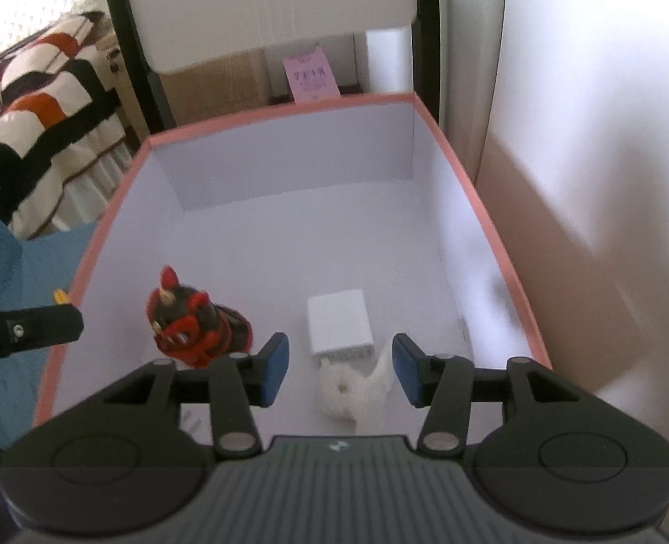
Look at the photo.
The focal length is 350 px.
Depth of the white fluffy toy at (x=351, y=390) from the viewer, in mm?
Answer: about 236 millimetres
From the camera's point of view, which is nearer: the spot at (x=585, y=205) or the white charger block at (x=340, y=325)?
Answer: the spot at (x=585, y=205)
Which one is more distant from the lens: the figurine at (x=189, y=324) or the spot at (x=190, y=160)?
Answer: the spot at (x=190, y=160)
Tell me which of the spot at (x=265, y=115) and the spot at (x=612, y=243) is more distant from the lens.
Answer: the spot at (x=265, y=115)
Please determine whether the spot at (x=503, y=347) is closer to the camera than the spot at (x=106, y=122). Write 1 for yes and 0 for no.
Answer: 1
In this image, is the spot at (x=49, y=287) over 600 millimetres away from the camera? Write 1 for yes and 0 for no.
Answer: 0
